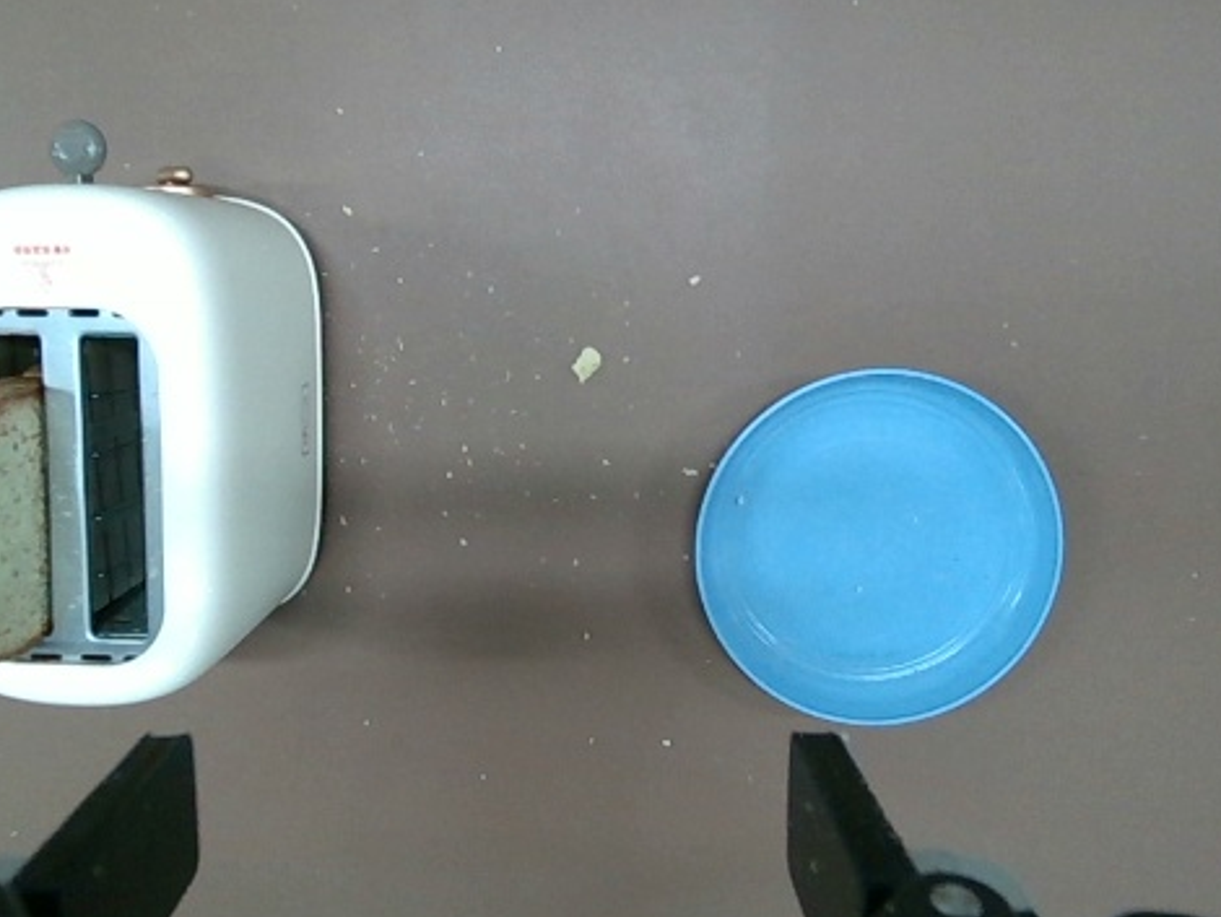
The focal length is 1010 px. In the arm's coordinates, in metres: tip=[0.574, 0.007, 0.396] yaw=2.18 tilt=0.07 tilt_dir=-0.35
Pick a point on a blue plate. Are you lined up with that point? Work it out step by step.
Blue plate: pixel (881, 526)
Where the gripper would land: (580, 395)
Gap right in the picture ≈ 0.166 m
Gap up in the picture ≈ -0.075 m
Picture right, in the arm's axes = (cos(yaw), sin(yaw)) = (cos(2.18), sin(2.18)) = (-0.572, 0.820)
Picture up, in the arm's axes = (-sin(yaw), cos(yaw)) = (-0.820, -0.572)
Move = gap right × picture right + gap up × picture up = 0.166 × (-0.572, 0.820) + (-0.075) × (-0.820, -0.572) = (-0.033, 0.179) m
Target = tip + move = (0.574, 0.007) + (-0.033, 0.179) = (0.541, 0.186) m
Distance to move = √((-0.033)² + 0.179²) = 0.182 m
Lined up (within 0.02 m)? 0.182 ≥ 0.02, so no
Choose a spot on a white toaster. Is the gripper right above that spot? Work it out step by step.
White toaster: pixel (162, 305)
Where the gripper would land: (580, 395)
Gap right in the picture ≈ -0.163 m
Gap up in the picture ≈ 0.062 m
Picture right, in the arm's axes = (cos(yaw), sin(yaw)) = (cos(2.18), sin(2.18)) = (-0.572, 0.820)
Picture up, in the arm's axes = (-sin(yaw), cos(yaw)) = (-0.820, -0.572)
Move = gap right × picture right + gap up × picture up = -0.163 × (-0.572, 0.820) + 0.062 × (-0.820, -0.572) = (0.042, -0.169) m
Target = tip + move = (0.574, 0.007) + (0.042, -0.169) = (0.616, -0.162) m
Distance to move = √(0.042² + (-0.169)²) = 0.174 m
Lined up (within 0.02 m)? 0.174 ≥ 0.02, so no
